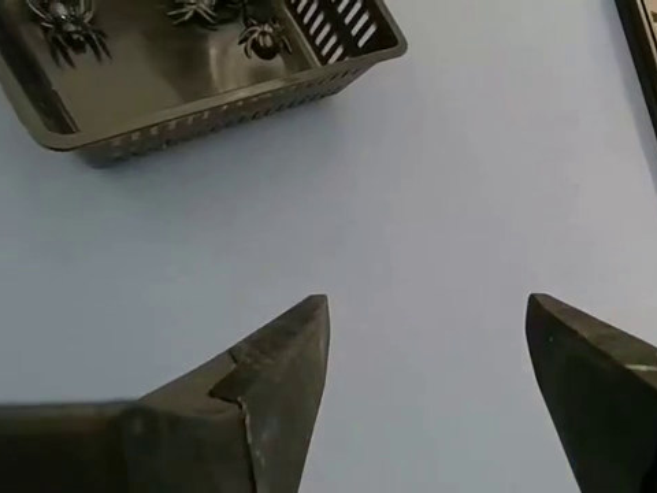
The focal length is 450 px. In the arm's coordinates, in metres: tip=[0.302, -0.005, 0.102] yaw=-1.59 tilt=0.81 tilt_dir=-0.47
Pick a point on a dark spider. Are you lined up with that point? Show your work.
Dark spider: at (71, 34)
Where the gripper would land if it went straight down: (309, 361)
Error right in the image ~ -0.118 m
Error up in the image ~ 0.132 m
Image right, in the arm's axes = (cos(yaw), sin(yaw)) = (cos(-1.59), sin(-1.59)) = (-0.019, -1.000)
Image up, in the arm's axes = (-sin(yaw), cos(yaw)) = (1.000, -0.019)
Move = error right * image right + error up * image up = -0.118 * (-0.019, -1.000) + 0.132 * (1.000, -0.019) = (0.134, 0.115) m
Goal = tip + move = (0.302, -0.005) + (0.134, 0.115) = (0.436, 0.110) m
Distance to move = sqrt(0.134**2 + 0.115**2) = 0.177 m
Lined up (within 0.02 m)? 0.177 >= 0.02, so no
